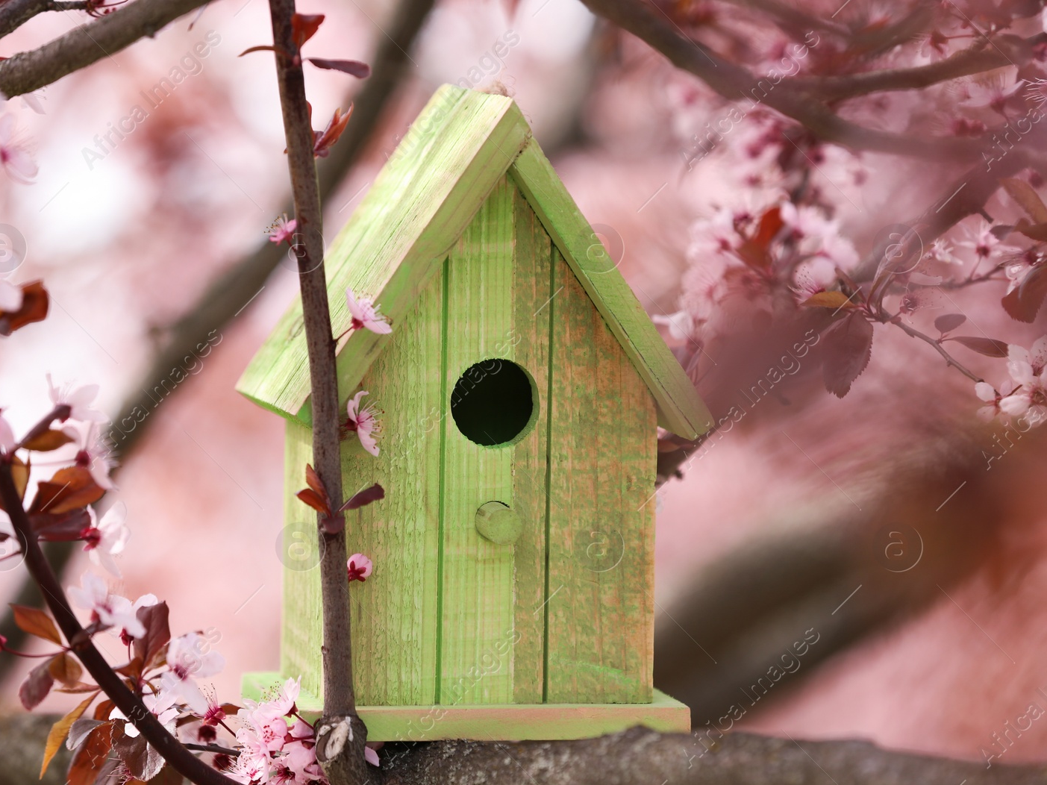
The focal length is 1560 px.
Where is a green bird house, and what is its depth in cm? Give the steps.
Position in the image: (483, 449)
Edges: (463, 91), (497, 736)
Size in the image = √((497 - 463)² + (736 - 91)²) = 646 px
Real size ≈ 20.0 cm
Depth = focal length × real size / size in the image = 1560 × 20.0 / 646 = 48.3 cm
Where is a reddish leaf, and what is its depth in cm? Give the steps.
Position in the image: (845, 352)
Edges: (833, 393), (859, 313)
Size in the image = √((859 - 833)² + (393 - 313)²) = 84 px
Real size ≈ 2.8 cm
Depth = focal length × real size / size in the image = 1560 × 2.8 / 84 = 52.0 cm
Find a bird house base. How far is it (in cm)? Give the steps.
Position in the image: (493, 718)
Edges: (242, 694), (686, 726)
Size in the image = √((686 - 242)² + (726 - 694)²) = 445 px
Real size ≈ 13.7 cm
Depth = focal length × real size / size in the image = 1560 × 13.7 / 445 = 48.0 cm
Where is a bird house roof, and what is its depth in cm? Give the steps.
Position in the image: (431, 229)
Edges: (327, 254), (607, 254)
Size in the image = 607 - 327 = 280 px
Real size ≈ 8.6 cm
Depth = focal length × real size / size in the image = 1560 × 8.6 / 280 = 47.9 cm
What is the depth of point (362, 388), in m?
0.473
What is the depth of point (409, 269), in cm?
46.6
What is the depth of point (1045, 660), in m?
0.686
